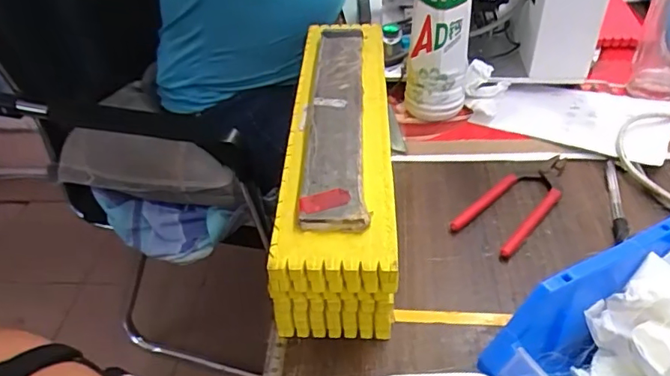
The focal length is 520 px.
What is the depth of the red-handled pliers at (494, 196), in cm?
48.2
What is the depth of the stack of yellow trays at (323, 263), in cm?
47.1
